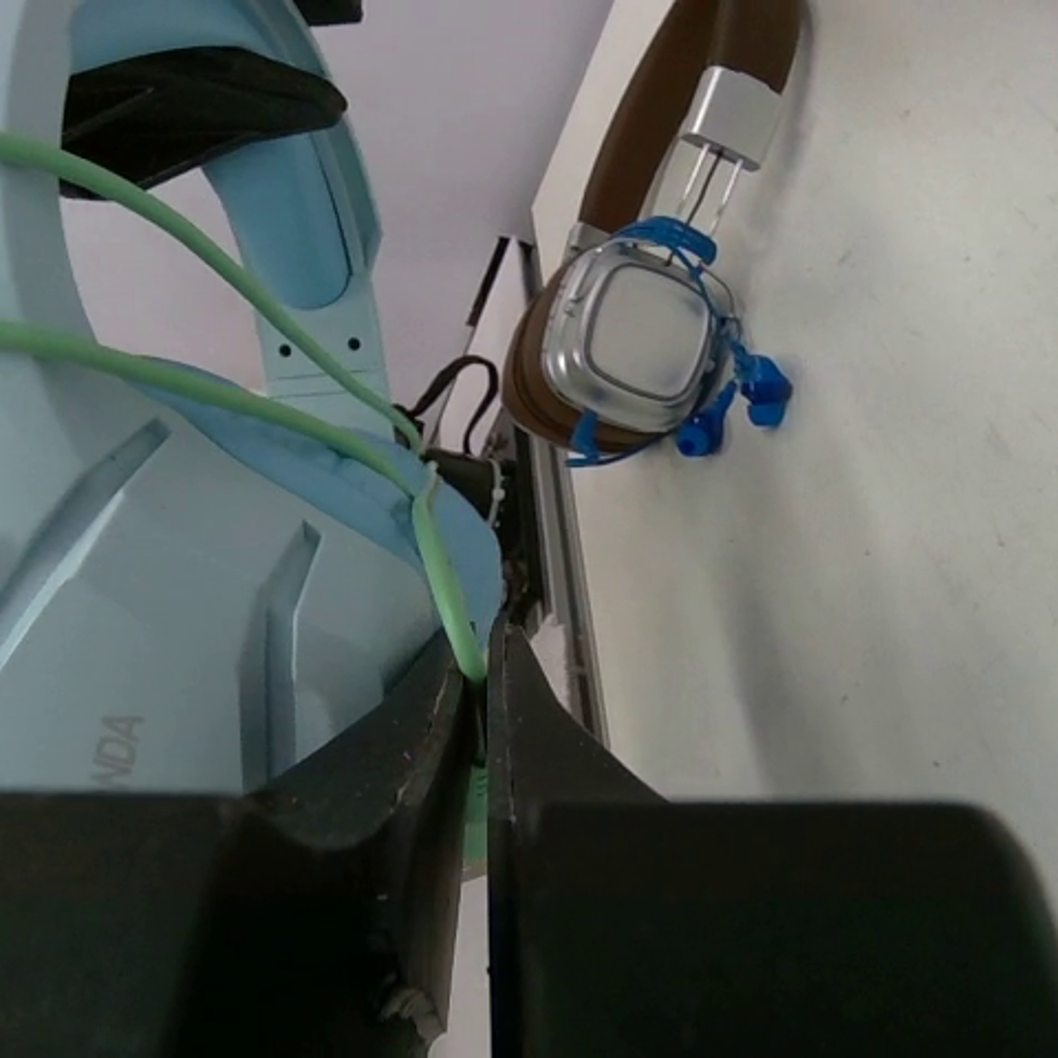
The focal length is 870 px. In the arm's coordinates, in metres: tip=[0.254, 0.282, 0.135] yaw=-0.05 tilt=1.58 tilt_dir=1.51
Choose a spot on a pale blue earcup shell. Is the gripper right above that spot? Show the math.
Pale blue earcup shell: pixel (36, 552)
Spot straight below the gripper: (1015, 760)
Error right in the picture ~ 0.016 m, after correcting for the viewing angle (in raw pixels, the point is left of the landing spot)
Error up in the picture ~ -0.014 m, after correcting for the viewing angle (in raw pixels, the point is above the landing spot)
Picture right, in the arm's axes = (cos(yaw), sin(yaw)) = (cos(-0.05), sin(-0.05)) = (0.999, -0.050)
Picture up, in the arm's axes = (-sin(yaw), cos(yaw)) = (0.050, 0.999)
Move = error right * picture right + error up * picture up = 0.016 * (0.999, -0.050) + (-0.014) * (0.050, 0.999) = (0.015, -0.015) m
New position = tip + move = (0.254, 0.282) + (0.015, -0.015) = (0.269, 0.267) m
Distance to move = sqrt(0.015**2 + (-0.015)**2) = 0.021 m
Lined up (within 0.02 m)? 0.021 >= 0.02, so no
